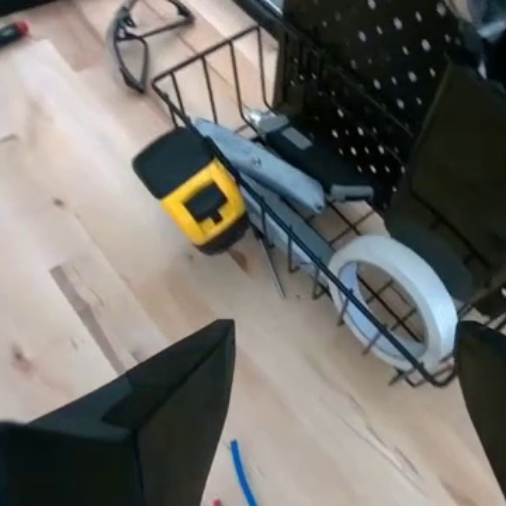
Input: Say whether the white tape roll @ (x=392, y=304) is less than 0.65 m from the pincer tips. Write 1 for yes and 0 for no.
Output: 1
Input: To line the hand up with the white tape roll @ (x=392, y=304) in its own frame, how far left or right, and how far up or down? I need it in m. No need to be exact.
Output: Right: 0.07 m; down: 0.12 m
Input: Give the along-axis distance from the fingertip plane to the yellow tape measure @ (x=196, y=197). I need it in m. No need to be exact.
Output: About 0.19 m
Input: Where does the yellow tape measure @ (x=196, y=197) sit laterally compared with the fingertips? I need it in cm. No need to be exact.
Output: Left: 8 cm
